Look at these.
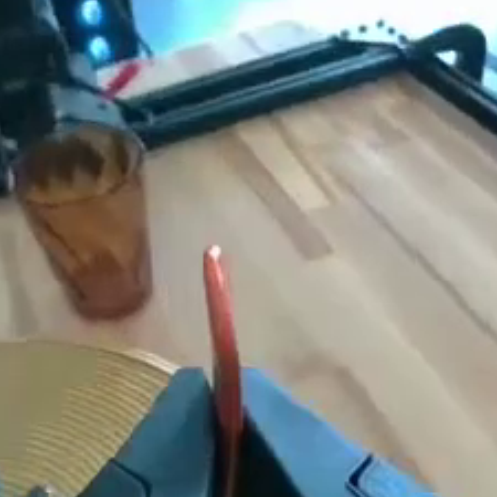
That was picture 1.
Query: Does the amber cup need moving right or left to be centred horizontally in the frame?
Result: right
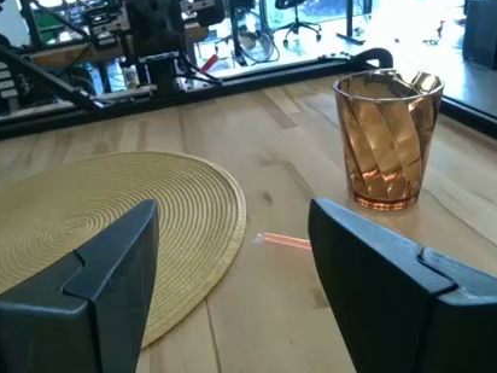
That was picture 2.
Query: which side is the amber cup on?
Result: right
